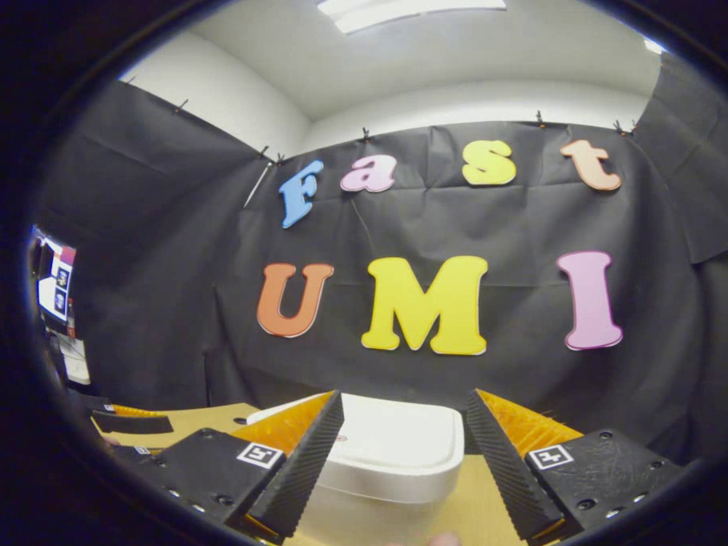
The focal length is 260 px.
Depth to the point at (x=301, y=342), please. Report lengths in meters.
Around 0.808 meters.

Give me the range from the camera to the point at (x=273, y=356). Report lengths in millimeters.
Close to 840 millimeters.

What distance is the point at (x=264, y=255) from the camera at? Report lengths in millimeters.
1046 millimeters, roughly.

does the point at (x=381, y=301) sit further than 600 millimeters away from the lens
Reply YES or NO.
YES

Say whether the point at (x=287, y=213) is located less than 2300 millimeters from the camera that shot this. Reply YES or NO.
YES

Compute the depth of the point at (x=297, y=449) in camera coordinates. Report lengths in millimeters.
Approximately 76 millimeters.

